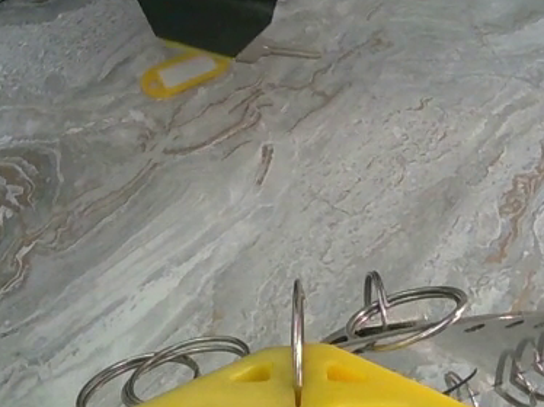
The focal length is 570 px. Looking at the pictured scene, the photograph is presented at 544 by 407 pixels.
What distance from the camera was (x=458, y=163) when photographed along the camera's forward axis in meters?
0.28

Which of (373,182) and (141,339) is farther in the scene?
(373,182)

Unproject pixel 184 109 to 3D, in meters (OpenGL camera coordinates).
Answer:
(-0.045, 0.049, -0.294)

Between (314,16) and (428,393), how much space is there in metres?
0.28

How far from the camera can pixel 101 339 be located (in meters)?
0.24

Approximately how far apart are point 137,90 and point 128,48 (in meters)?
0.03

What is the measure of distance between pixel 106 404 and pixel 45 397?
24 mm

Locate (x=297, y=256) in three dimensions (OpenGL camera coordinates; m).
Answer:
(0.011, -0.023, -0.255)

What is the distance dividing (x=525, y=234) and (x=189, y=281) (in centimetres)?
15.4

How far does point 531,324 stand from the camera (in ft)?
0.77

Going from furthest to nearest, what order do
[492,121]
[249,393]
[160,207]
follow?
[492,121] → [160,207] → [249,393]

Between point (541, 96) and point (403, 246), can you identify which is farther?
point (541, 96)

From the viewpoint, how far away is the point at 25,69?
0.31 meters

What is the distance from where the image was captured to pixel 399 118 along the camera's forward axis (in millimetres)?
292

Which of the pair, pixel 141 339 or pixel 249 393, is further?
pixel 141 339

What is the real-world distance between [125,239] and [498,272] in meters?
0.17

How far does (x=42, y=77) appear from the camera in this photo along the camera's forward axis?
0.996 feet

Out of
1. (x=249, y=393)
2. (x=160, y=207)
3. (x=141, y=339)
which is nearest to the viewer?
(x=249, y=393)

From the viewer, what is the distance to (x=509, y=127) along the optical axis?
0.29 meters

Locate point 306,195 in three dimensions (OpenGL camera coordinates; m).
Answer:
(0.016, 0.004, -0.270)

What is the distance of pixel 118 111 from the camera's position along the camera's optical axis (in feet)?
0.96

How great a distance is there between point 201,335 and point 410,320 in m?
0.09

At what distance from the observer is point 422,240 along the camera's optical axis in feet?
0.85
